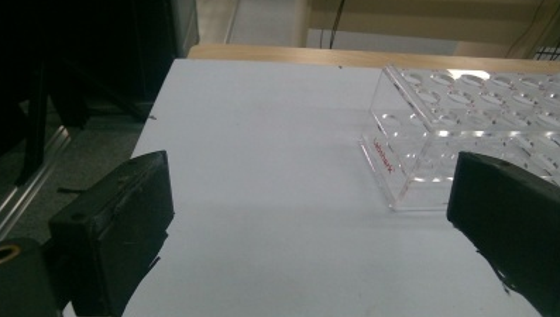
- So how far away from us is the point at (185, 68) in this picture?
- 34.9 cm
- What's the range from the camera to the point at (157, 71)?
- 134.5 cm
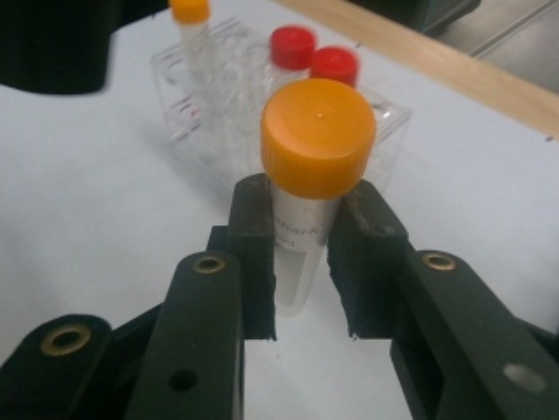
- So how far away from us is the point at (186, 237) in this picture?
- 25.3 cm
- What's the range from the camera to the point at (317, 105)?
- 6.6 cm
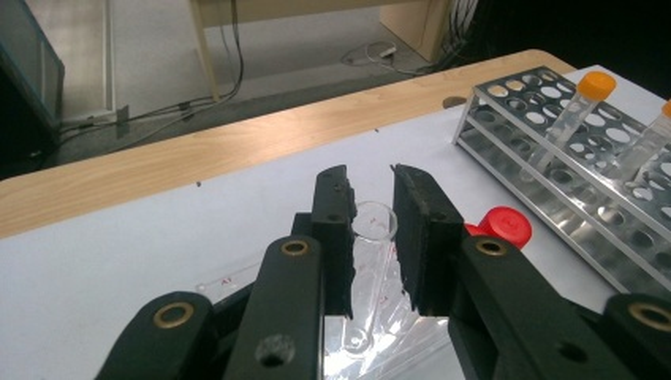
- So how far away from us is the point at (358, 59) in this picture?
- 191.4 cm
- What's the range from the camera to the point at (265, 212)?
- 31.0 cm
